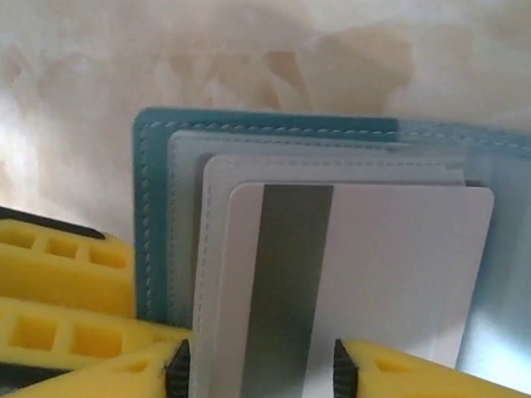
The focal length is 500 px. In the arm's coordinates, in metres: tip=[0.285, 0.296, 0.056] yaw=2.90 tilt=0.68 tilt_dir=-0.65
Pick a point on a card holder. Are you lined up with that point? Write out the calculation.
Card holder: pixel (160, 197)
Going straight down, the gripper lands at: (269, 359)
Offset right in the picture ≈ -0.029 m
Offset up in the picture ≈ 0.028 m
Picture right, in the arm's axes = (cos(yaw), sin(yaw)) = (cos(2.90), sin(2.90)) = (-0.971, 0.239)
Picture up, in the arm's axes = (-sin(yaw), cos(yaw)) = (-0.239, -0.971)
Move = offset right × picture right + offset up × picture up = -0.029 × (-0.971, 0.239) + 0.028 × (-0.239, -0.971) = (0.021, -0.034) m
Goal = tip + move = (0.285, 0.296) + (0.021, -0.034) = (0.306, 0.262) m
Length of the move = √(0.021² + (-0.034)²) = 0.040 m
Lined up (within 0.02 m)? 0.040 ≥ 0.02, so no
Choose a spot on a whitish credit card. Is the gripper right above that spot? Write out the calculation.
Whitish credit card: pixel (398, 260)
Going straight down, the gripper lands at: (269, 359)
Offset right in the picture ≈ 0.017 m
Offset up in the picture ≈ 0.018 m
Picture right, in the arm's axes = (cos(yaw), sin(yaw)) = (cos(2.90), sin(2.90)) = (-0.971, 0.239)
Picture up, in the arm's axes = (-sin(yaw), cos(yaw)) = (-0.239, -0.971)
Move = offset right × picture right + offset up × picture up = 0.017 × (-0.971, 0.239) + 0.018 × (-0.239, -0.971) = (-0.021, -0.013) m
Goal = tip + move = (0.285, 0.296) + (-0.021, -0.013) = (0.264, 0.283) m
Length of the move = √((-0.021)² + (-0.013)²) = 0.025 m
Lined up (within 0.02 m)? 0.025 ≥ 0.02, so no
